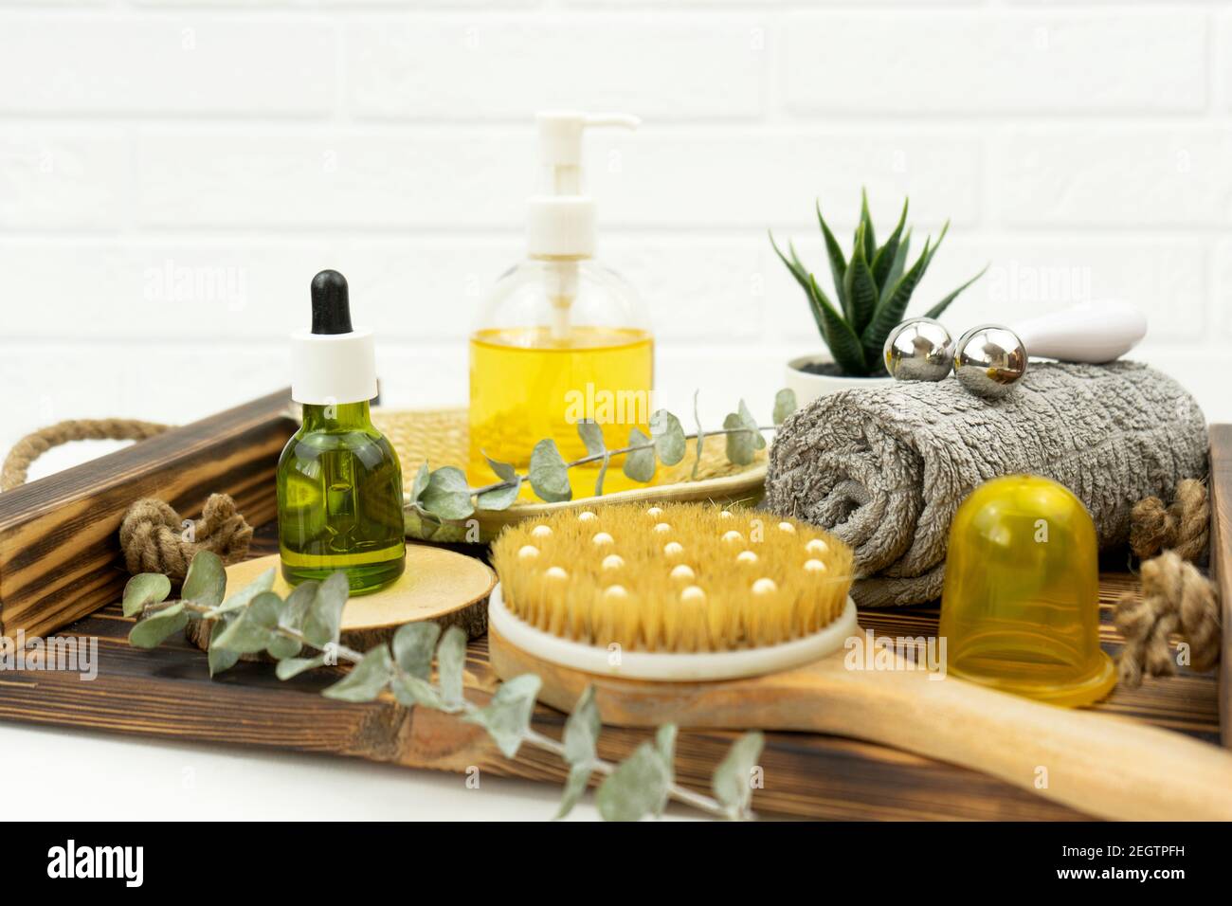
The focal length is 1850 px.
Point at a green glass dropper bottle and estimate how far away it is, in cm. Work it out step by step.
Position in the image: (339, 458)
Opposite edges: (327, 270), (352, 593)
Size in the image = √((352 − 327)² + (593 − 270)²) = 324 px
Real size ≈ 11.3 cm
Distance = focal length × real size / size in the image = 1850 × 11.3 / 324 = 64.5 cm
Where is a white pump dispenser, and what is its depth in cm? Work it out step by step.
Position in the image: (561, 329)
Opposite edges: (528, 496), (575, 111)
Size in the image = √((575 − 528)² + (496 − 111)²) = 388 px
Real size ≈ 16.3 cm
Distance = focal length × real size / size in the image = 1850 × 16.3 / 388 = 77.7 cm
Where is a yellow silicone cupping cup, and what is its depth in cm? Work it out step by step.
Position in the image: (1026, 593)
Opposite edges: (1005, 478), (1048, 701)
Size in the image = √((1048 − 1005)² + (701 − 478)²) = 227 px
Real size ≈ 7.4 cm
Distance = focal length × real size / size in the image = 1850 × 7.4 / 227 = 60.3 cm
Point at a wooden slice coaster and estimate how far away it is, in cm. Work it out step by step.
Position in the image: (397, 603)
Opposite edges: (188, 625), (491, 590)
Size in the image = √((491 − 188)² + (625 − 590)²) = 305 px
Real size ≈ 10.6 cm
Distance = focal length × real size / size in the image = 1850 × 10.6 / 305 = 64.3 cm
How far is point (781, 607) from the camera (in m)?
0.564
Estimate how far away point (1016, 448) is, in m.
0.664
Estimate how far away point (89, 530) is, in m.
0.677
